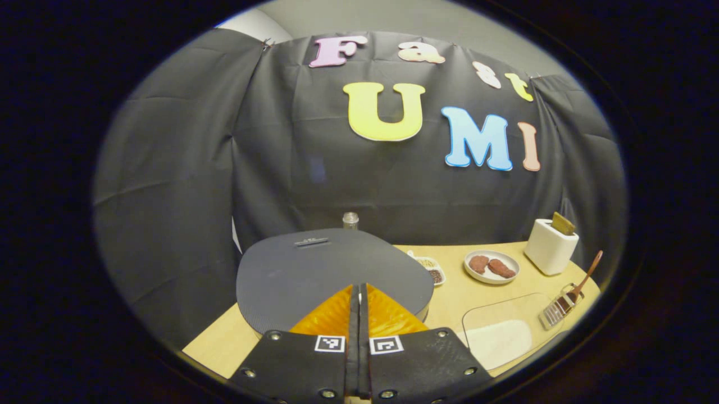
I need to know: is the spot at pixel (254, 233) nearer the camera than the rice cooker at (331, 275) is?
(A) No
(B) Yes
A
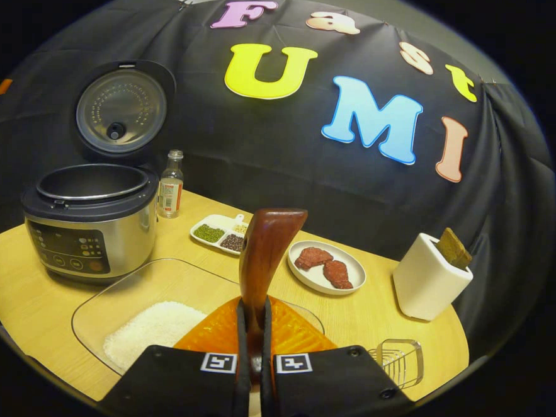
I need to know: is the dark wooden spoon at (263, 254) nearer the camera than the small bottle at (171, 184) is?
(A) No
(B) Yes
B
